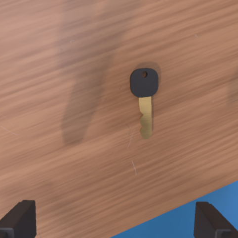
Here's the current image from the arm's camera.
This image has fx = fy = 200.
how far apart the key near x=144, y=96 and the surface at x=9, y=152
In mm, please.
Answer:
The 3D distance between the key near x=144, y=96 and the surface at x=9, y=152 comes to 92 mm.
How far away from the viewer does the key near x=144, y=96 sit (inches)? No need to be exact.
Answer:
The key near x=144, y=96 sits 5 in from the camera.
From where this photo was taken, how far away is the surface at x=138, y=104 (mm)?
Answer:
From the lens, the surface at x=138, y=104 is about 131 mm away.
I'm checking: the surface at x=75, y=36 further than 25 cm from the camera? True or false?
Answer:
false
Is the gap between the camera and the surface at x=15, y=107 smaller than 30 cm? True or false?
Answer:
true
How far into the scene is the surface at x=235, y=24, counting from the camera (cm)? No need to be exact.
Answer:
The distance from the camera to the surface at x=235, y=24 is 13 cm.
